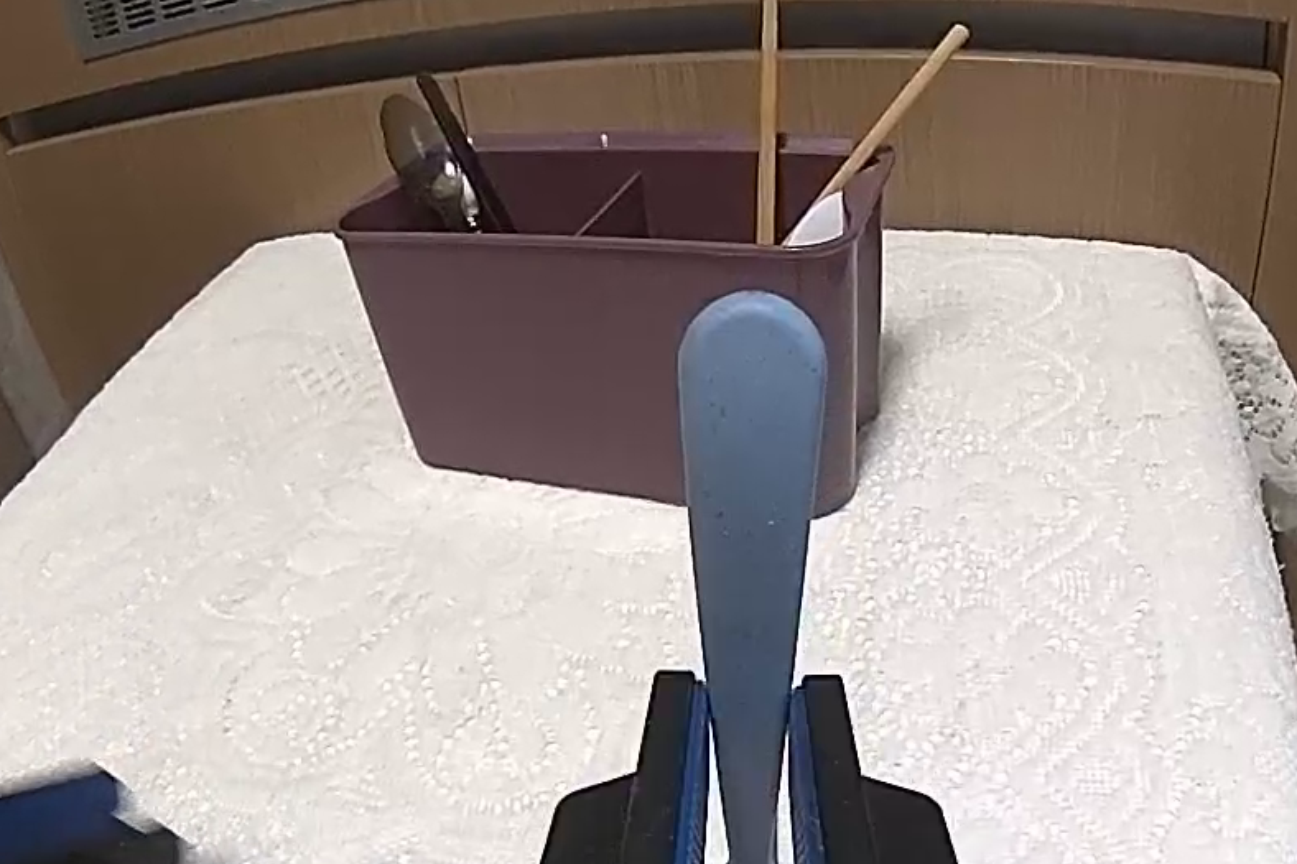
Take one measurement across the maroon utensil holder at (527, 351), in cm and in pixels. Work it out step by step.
Actual size ≈ 13.5 cm
Edges: (593, 491), (621, 132)
Size in the image = √((621 − 593)² + (491 − 132)²) = 360 px
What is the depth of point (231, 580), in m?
0.347
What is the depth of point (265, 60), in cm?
55.1
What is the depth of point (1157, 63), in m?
0.447
